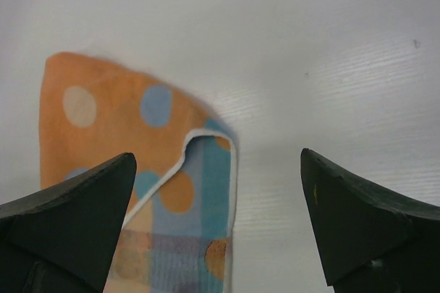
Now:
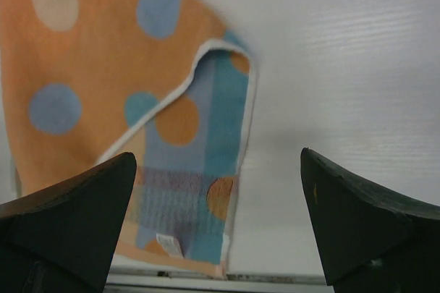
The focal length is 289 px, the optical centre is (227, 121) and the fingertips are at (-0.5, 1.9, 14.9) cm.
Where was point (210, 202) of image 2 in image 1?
[209, 263]
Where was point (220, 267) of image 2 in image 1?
out of view
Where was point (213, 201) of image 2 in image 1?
[211, 262]
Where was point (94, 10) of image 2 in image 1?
[108, 110]
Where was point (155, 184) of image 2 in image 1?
[162, 248]
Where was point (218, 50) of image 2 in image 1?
[201, 136]
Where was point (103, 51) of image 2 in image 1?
[115, 140]
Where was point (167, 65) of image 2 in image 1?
[164, 148]
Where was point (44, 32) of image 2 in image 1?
[72, 129]
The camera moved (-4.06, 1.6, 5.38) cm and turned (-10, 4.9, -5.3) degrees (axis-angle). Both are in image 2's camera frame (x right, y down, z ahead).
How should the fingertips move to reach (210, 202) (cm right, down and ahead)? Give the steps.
Same point in image 1: (209, 263)
Lens distortion: small
With the camera's turn undone = (209, 263) rotated by (10, -4.9, 5.3) degrees = (176, 203)
Parallax in x = 176 - 210 = -34 px
Pixels from centre = 176 - 227 = -51 px
Depth = (focal length * move right - pixels from centre * move ahead) / parallax = (289 * (-4.06) - (-51) * 5.38) / (-34) = (-1173.34 - (-274.38)) / (-34) = -898.96 / (-34) = 26.4 cm
Right of the camera = (x - centre x) * depth / focal length = (210 - 227) * 26.4 / 289 = -1.6 cm
Down from the camera = (y - centre y) * depth / focal length = (202 - 121) * 26.4 / 289 = 7.4 cm
From the fingertips = (right, down, depth) - fingertips = (-1.6, 7.4, 26.4) - (-0.5, 1.9, 14.9) = (-1.1, 5.5, 11.5) cm
Is that point where the fingertips would close? no
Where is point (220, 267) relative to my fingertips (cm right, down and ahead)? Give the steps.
Same point in image 1: out of view, so can't triangulate
Depth: about 26.4 cm
Right of the camera = (x - centre x) * depth / focal length = (220 - 227) * 26.4 / 289 = -0.6 cm
Down from the camera = (y - centre y) * depth / focal length = (267 - 121) * 26.4 / 289 = 13.3 cm
From the fingertips = (right, down, depth) - fingertips = (-0.6, 13.3, 26.4) - (-0.5, 1.9, 14.9) = (-0.1, 11.4, 11.5) cm
Is that point where the fingertips would close? no
